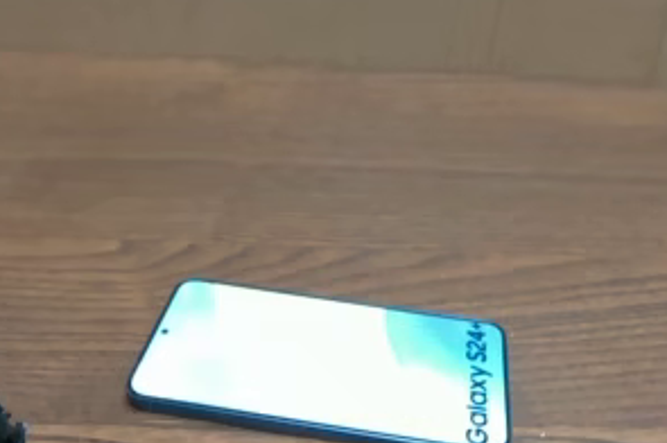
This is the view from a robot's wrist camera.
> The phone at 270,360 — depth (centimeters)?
31.8 cm
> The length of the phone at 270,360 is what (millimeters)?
157 mm
